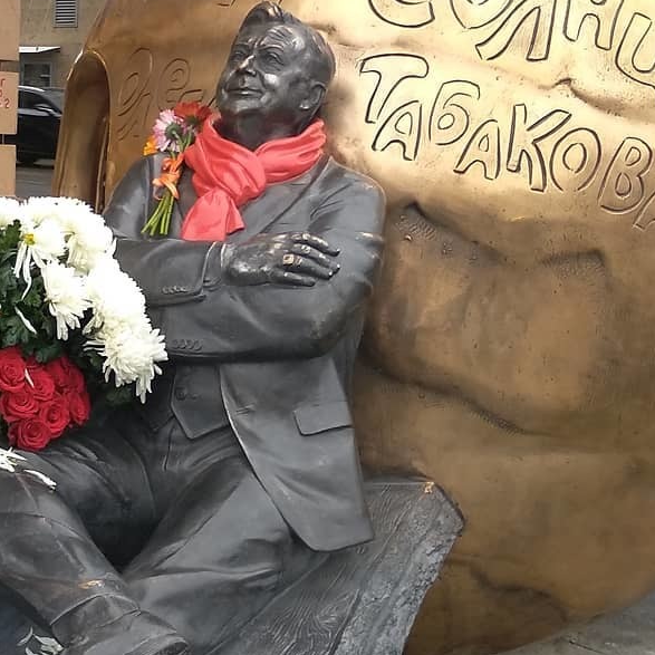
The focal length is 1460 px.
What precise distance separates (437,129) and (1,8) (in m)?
10.9

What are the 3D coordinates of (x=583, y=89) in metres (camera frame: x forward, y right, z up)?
(3.48, 0.61, 0.56)

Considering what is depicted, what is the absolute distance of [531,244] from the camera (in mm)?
3472

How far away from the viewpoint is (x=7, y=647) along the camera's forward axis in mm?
3375

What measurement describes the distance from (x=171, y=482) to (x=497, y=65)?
125 cm

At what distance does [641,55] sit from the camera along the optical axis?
3.53m

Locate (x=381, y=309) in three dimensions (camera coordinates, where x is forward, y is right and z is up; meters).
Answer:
(3.45, 0.13, 0.04)

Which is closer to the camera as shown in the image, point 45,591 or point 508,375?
point 45,591

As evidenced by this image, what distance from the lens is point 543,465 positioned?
3.63m

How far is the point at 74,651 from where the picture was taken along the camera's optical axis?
2.84 meters

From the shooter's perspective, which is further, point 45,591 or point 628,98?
point 628,98

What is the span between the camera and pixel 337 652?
309cm

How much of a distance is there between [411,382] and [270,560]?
0.57 metres

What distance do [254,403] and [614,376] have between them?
91 cm

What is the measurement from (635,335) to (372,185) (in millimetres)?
764

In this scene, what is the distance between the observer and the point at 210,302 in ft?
10.7

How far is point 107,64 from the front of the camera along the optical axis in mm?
4095

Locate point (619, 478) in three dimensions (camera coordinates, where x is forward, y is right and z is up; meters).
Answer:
(3.75, 0.74, -0.38)

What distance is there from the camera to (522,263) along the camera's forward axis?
3.47 m

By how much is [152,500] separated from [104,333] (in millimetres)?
470
